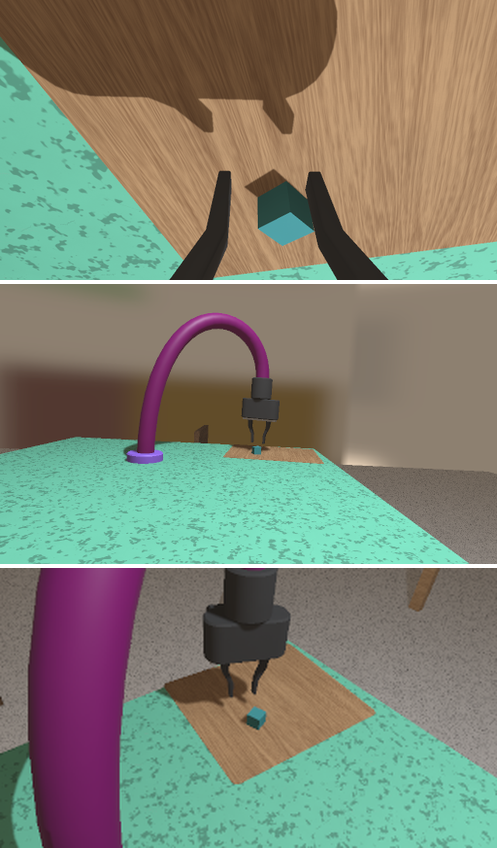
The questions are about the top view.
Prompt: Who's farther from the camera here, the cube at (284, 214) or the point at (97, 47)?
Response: the cube at (284, 214)

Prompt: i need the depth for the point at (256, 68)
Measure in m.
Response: 0.119 metres

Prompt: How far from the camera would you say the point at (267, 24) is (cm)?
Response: 10.8 centimetres

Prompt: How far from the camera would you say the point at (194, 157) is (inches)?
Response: 6.0 inches

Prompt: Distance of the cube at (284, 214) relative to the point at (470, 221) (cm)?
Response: 13.5 centimetres

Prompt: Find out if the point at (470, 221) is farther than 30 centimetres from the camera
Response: no

